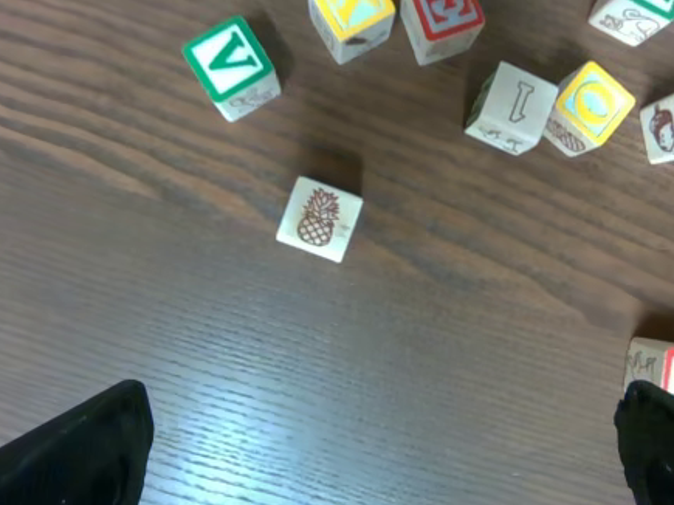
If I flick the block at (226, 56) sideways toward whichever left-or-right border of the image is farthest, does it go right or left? Right.
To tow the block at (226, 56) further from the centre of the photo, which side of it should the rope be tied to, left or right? Left.
